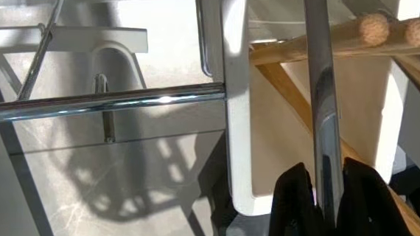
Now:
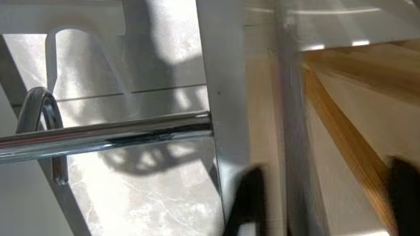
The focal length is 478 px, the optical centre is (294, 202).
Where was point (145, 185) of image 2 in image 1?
[126, 231]
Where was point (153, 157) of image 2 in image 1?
[135, 204]
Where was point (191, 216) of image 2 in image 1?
out of view
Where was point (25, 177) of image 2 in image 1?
[16, 217]
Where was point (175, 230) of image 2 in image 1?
out of view
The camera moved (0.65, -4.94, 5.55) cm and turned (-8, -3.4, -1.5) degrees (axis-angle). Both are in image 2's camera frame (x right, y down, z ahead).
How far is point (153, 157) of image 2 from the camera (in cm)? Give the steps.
Same point in image 1: (135, 204)
Lens distortion: small
Without the rotation = (135, 204) rotated by (8, 3.4, 1.5) degrees = (165, 134)
Disparity in y = 134 − 157 = -23 px
Pixels from centre = 134 − 202 = -68 px
Depth = (focal length × move down − pixels from centre × move ahead) ÷ disparity = (478 × (-4.94) − (-68) × 5.55) ÷ (-23) = (-2361.32 − (-377.4)) ÷ (-23) = -1983.92 ÷ (-23) = 86.3 cm
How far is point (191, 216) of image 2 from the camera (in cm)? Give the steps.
Same point in image 1: out of view, so can't triangulate
Depth by eye ≈ 97.7 cm
